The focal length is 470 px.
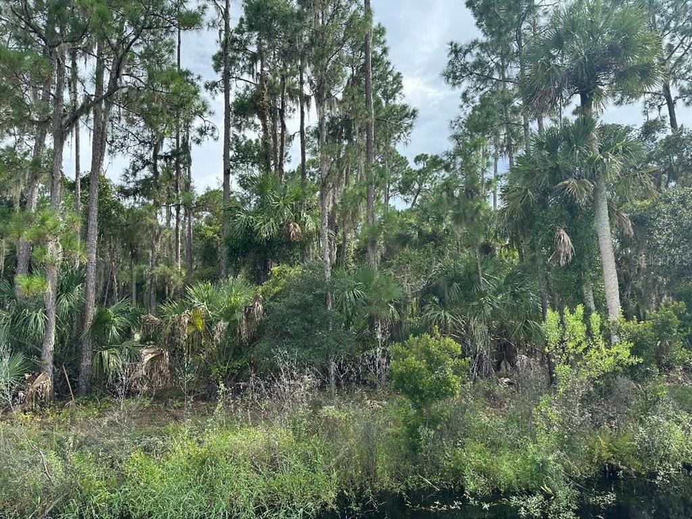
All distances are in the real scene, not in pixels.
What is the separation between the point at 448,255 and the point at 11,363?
12290 mm

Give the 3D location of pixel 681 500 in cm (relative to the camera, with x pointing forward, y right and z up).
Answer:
(725, 514, -369)

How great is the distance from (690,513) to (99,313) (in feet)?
41.2

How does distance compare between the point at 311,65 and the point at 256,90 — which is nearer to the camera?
the point at 311,65

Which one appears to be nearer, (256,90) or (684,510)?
(684,510)

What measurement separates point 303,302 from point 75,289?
6577mm

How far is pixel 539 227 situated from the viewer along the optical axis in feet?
45.1

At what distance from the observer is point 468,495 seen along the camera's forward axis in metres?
7.77

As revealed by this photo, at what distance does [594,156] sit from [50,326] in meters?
14.8

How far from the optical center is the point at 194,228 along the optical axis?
86.4 feet

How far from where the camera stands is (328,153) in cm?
1306

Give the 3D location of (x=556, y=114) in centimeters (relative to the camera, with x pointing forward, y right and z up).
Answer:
(1531, 682, 469)

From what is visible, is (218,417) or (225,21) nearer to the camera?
(218,417)

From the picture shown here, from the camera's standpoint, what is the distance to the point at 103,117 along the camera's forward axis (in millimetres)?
13031

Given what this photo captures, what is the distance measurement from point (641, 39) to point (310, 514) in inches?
564

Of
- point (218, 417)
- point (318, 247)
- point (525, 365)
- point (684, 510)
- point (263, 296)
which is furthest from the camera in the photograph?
point (318, 247)

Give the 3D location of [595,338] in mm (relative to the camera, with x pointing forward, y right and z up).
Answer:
(8828, 4661, -1470)

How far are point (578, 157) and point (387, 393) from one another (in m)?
8.52

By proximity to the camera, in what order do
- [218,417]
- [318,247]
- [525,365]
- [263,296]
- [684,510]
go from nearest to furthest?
[684,510]
[218,417]
[525,365]
[263,296]
[318,247]

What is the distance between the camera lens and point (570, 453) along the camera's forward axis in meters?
8.23

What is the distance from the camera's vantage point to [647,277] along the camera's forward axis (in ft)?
57.9

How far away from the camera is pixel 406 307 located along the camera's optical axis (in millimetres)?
13984

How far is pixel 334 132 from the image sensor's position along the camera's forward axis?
20.5 meters
